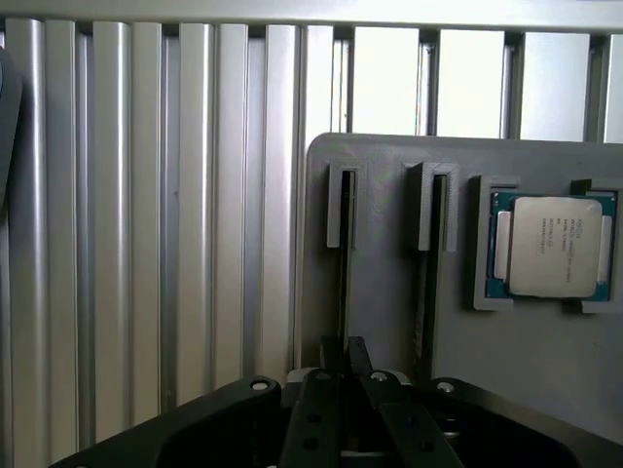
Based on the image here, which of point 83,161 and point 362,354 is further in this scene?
point 83,161

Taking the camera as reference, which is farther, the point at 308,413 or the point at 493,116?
the point at 493,116

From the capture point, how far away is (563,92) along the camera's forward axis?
0.580ft

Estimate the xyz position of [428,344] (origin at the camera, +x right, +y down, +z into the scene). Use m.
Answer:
(0.049, 0.044, 0.160)

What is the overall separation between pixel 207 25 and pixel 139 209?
9.1cm

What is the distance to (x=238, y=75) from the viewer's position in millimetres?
178

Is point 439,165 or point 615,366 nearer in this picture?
point 439,165

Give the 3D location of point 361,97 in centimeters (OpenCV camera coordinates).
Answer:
(2.4, -6.6, 17.7)

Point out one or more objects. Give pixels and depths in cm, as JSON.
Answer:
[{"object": "processor chip", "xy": [553, 246], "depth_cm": 15.7}, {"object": "slatted aluminium table", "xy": [146, 215], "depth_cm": 18.1}, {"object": "ram", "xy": [342, 264], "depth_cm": 16.8}, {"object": "grey holder plate", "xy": [389, 160], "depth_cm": 17.0}]

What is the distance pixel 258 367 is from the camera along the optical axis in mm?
184

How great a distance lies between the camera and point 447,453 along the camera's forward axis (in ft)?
0.233

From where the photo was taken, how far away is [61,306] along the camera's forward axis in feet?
0.598

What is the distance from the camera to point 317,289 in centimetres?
17.8

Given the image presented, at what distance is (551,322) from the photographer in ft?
0.568

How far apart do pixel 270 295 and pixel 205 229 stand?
0.143 ft

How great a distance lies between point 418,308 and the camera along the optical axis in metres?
0.169

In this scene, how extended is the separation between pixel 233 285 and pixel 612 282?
16.6 centimetres

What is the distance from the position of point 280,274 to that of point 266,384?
0.081m
